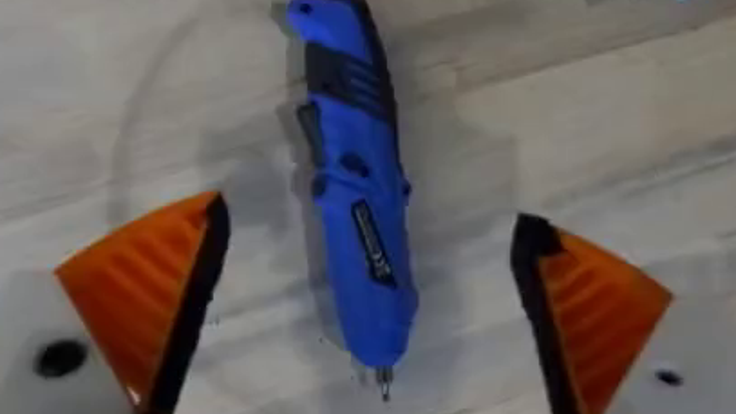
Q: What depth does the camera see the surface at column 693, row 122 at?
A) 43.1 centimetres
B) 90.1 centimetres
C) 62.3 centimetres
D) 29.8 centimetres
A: A
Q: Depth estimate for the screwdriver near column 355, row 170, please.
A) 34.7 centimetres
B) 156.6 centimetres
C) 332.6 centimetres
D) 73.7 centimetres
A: A
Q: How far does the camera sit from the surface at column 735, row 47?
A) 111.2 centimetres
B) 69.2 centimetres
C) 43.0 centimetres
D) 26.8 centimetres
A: C
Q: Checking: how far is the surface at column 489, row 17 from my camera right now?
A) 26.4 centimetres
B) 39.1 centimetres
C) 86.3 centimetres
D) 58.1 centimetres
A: B
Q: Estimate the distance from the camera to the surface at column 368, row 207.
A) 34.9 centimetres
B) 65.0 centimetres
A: A
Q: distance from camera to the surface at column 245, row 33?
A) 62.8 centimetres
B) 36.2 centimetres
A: B
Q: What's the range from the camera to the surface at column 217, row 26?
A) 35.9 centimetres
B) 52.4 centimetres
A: A
